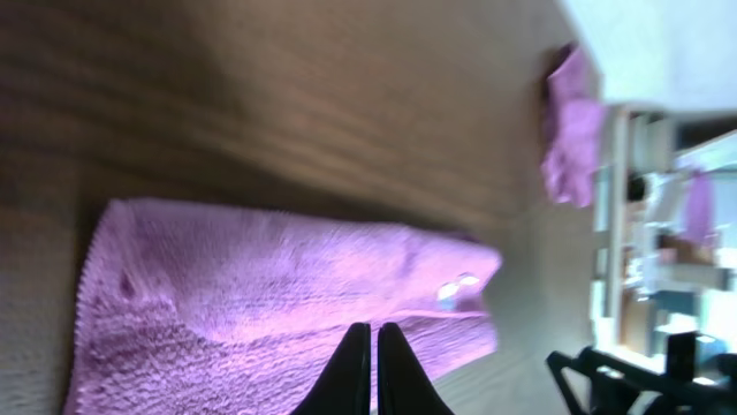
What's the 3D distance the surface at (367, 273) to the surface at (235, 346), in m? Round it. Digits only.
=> 0.08
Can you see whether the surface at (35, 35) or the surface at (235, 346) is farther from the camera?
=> surface at (235, 346)
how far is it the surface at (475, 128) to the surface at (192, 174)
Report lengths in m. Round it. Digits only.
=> 0.27
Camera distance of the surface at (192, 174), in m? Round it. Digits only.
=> 0.16
